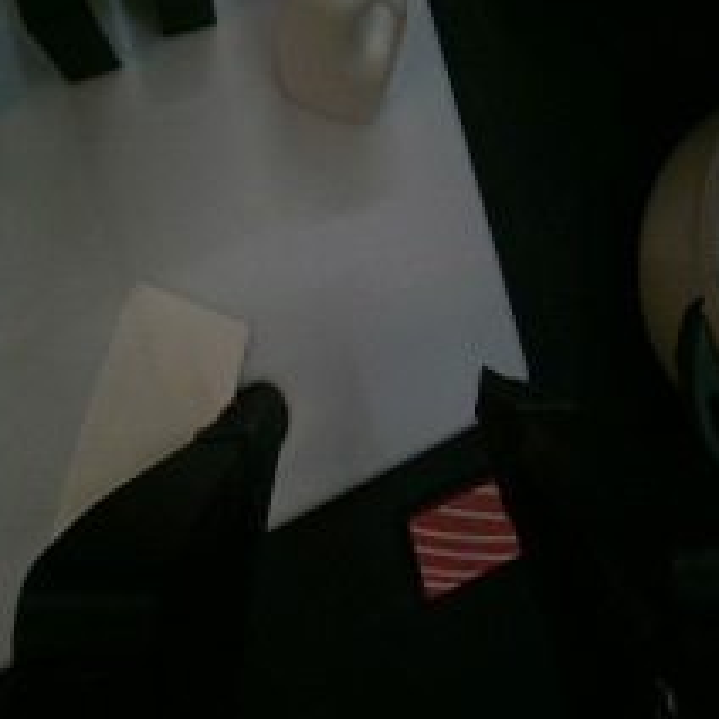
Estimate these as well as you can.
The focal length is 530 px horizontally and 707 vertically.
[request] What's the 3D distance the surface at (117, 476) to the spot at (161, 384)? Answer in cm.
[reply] 2.9
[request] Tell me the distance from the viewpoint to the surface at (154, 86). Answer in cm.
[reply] 20.0
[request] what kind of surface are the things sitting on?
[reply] there's a plain white sheet or board lying on a very dark surface.
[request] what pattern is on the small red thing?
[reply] light curved stripes
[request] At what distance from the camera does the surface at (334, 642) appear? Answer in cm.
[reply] 20.4
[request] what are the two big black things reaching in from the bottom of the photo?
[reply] the gripper's fingers
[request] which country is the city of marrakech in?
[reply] morocco
